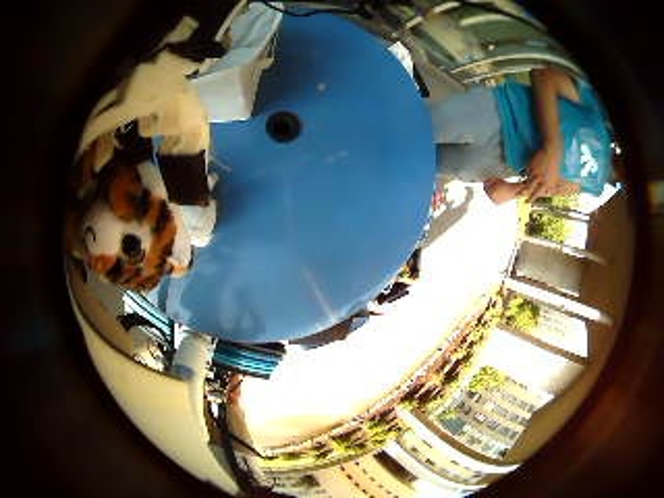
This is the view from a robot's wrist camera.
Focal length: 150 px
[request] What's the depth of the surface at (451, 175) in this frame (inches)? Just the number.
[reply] 23.7
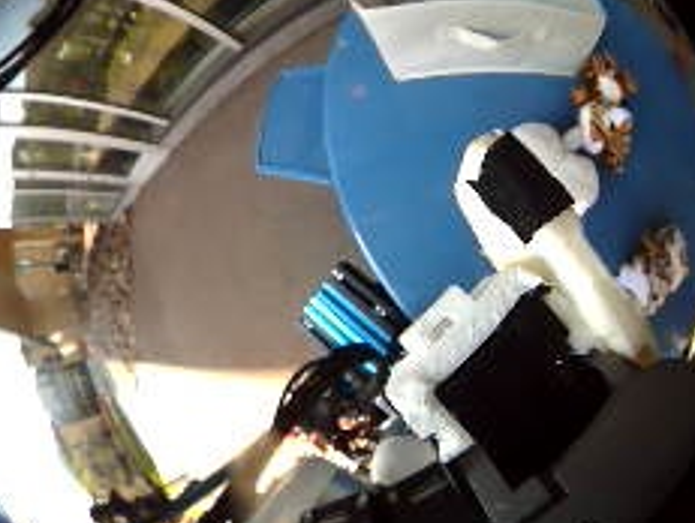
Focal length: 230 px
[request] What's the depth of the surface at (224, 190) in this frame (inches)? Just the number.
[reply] 61.2
